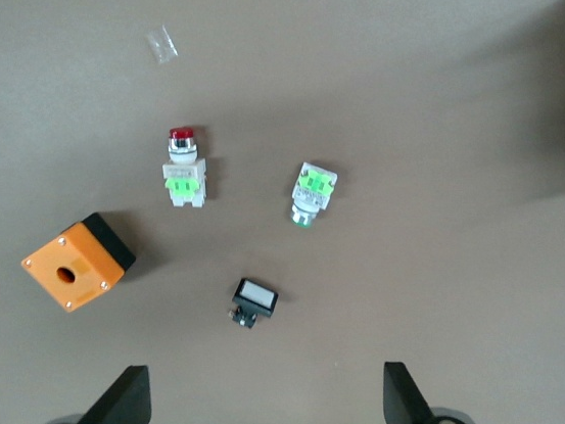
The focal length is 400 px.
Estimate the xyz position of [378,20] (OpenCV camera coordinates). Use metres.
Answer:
(0.087, -0.172, 0.358)

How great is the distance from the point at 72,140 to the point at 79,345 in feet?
0.996

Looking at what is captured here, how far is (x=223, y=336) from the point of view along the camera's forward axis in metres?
0.527

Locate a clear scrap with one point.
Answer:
(162, 43)

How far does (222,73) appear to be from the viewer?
39.2 cm

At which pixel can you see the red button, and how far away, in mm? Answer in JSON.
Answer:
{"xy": [184, 169], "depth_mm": 410}

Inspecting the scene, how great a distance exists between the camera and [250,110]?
0.404m

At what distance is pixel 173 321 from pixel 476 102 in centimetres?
44.3

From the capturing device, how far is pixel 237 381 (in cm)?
55.9

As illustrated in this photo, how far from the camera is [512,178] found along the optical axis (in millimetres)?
399

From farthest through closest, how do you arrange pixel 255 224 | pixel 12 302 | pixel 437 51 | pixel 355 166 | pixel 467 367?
1. pixel 12 302
2. pixel 467 367
3. pixel 255 224
4. pixel 355 166
5. pixel 437 51

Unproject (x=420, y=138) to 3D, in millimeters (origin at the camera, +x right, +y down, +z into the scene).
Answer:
(138, -74, 394)

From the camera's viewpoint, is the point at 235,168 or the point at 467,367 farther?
the point at 467,367

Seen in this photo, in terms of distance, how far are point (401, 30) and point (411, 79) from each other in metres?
0.044

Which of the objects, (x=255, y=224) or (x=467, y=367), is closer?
(x=255, y=224)

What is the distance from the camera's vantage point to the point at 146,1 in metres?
0.374

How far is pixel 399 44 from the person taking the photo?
0.363 meters

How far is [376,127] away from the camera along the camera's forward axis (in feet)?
1.298

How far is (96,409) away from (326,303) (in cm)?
39.1
